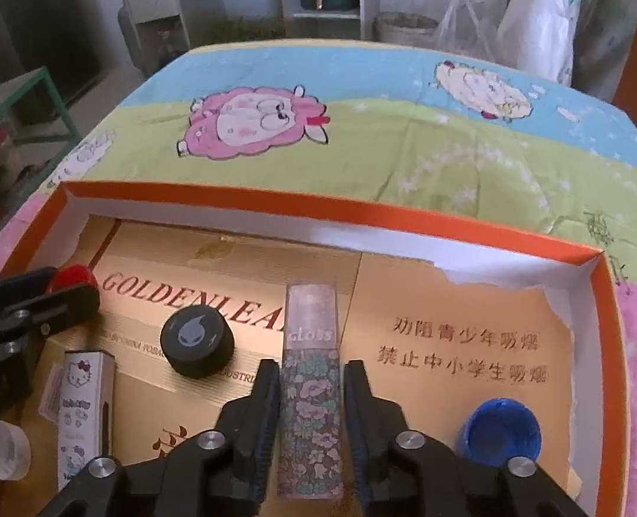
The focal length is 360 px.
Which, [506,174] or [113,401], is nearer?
[113,401]

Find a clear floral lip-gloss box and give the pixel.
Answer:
(310, 390)

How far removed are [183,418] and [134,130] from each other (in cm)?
25.1

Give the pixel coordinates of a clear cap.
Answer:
(4,450)

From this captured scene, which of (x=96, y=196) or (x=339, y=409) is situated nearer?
(x=339, y=409)

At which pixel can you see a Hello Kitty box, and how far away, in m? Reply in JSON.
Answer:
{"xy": [82, 418], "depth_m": 0.112}

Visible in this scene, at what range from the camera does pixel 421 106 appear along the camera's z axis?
0.826 feet

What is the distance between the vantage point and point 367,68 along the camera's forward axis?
29.7cm

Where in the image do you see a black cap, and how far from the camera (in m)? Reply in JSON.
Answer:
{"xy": [196, 342], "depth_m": 0.132}

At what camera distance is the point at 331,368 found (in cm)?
11.5

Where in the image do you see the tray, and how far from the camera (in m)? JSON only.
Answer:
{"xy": [333, 212], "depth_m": 0.155}

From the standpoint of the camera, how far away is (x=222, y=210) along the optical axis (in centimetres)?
17.0

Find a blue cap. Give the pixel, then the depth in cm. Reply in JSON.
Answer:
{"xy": [501, 432], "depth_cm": 10.7}

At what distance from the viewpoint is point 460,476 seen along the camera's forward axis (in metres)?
0.065

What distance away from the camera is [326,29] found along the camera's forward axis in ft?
4.337

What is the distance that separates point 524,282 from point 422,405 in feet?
0.244

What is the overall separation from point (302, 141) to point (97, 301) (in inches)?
6.25

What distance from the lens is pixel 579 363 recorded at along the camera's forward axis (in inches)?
4.74

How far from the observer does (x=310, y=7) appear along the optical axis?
49.50 inches

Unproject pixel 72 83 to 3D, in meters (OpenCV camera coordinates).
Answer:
(-1.662, -1.225, 1.845)

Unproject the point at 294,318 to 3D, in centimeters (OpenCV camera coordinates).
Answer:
(-0.8, 2.2, 12.9)

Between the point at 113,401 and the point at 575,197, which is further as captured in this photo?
the point at 575,197

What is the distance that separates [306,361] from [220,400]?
0.041 m
